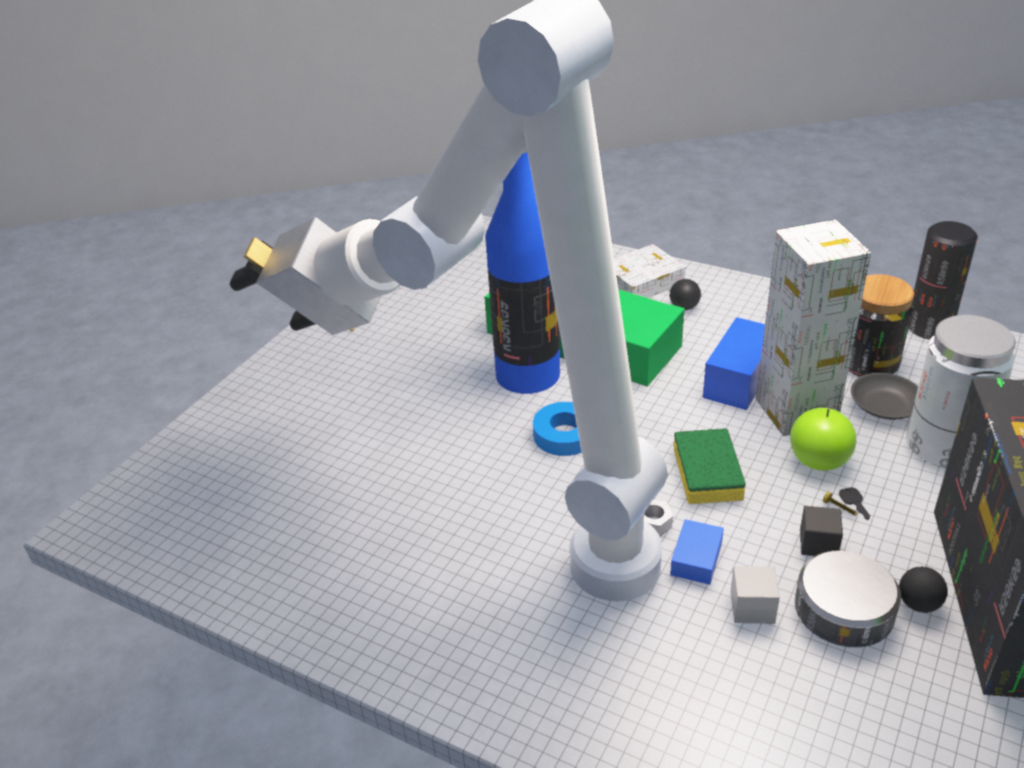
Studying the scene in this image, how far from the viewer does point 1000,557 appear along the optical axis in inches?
30.90

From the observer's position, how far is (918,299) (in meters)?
1.174

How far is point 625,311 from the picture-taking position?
1.175 m

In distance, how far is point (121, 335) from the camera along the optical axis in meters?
2.803

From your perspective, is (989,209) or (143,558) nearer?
(143,558)

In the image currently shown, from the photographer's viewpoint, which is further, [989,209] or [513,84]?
[989,209]

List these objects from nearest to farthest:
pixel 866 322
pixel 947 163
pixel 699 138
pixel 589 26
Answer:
pixel 589 26 → pixel 866 322 → pixel 947 163 → pixel 699 138

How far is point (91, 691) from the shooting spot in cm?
186.8

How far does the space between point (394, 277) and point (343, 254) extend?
6.2cm

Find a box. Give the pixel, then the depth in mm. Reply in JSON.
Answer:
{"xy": [810, 321], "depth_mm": 983}

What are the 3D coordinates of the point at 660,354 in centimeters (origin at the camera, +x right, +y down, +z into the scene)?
(17.0, -3.4, 115.2)

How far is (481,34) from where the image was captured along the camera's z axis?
3.257 meters

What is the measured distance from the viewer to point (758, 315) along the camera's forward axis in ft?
4.108

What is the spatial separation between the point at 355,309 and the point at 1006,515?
1.874 ft

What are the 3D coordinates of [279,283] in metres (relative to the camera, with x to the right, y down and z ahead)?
(-0.211, -0.091, 0.916)

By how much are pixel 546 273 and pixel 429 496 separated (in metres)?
0.264

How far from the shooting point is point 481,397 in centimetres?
115.1

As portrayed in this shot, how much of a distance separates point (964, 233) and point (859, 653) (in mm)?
525
